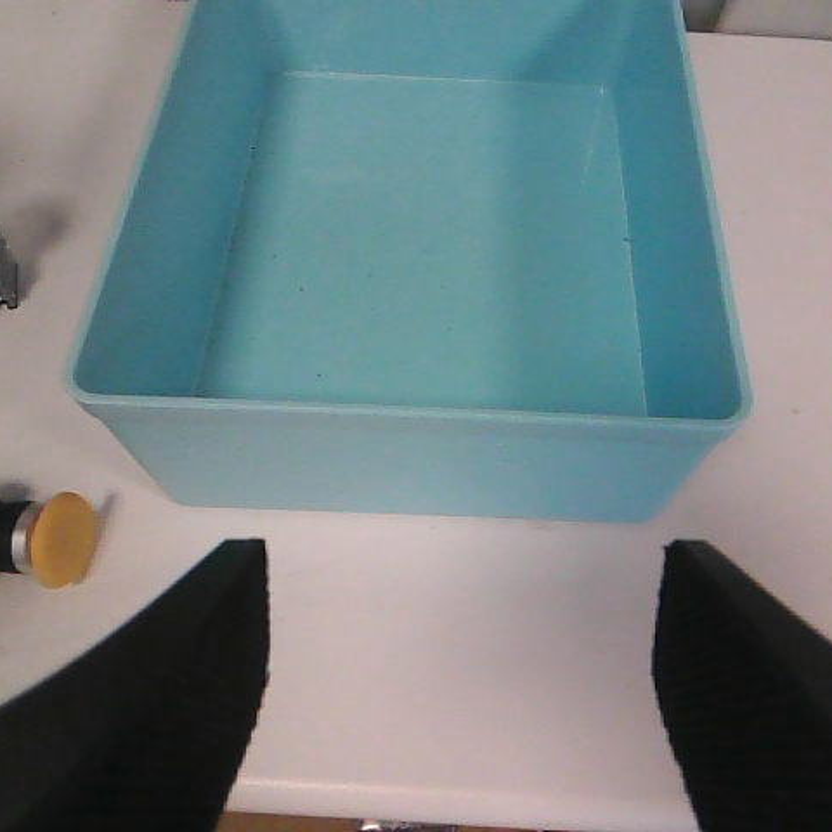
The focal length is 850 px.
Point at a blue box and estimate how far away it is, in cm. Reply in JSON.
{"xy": [416, 269], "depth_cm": 44.8}
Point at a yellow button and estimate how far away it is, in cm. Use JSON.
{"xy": [65, 527], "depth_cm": 34.7}
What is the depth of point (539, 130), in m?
0.51
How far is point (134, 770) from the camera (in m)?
0.07
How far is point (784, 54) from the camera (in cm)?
55.9
